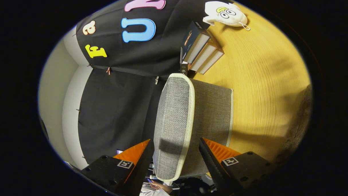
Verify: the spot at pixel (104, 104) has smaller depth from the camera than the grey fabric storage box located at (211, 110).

No.

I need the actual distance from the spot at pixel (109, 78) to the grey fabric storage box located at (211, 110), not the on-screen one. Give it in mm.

1356 mm.

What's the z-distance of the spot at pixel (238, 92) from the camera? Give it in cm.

21 cm.

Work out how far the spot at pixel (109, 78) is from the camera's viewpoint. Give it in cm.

107 cm.

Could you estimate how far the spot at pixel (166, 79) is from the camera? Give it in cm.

113 cm.

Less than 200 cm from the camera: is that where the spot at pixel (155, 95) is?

Yes.

